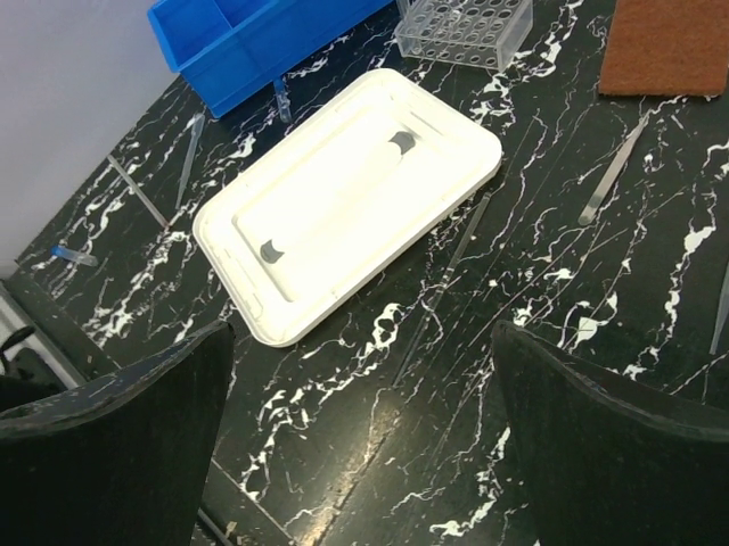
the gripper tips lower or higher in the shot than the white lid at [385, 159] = lower
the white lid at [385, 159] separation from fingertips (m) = 0.352
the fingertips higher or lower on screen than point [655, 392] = higher
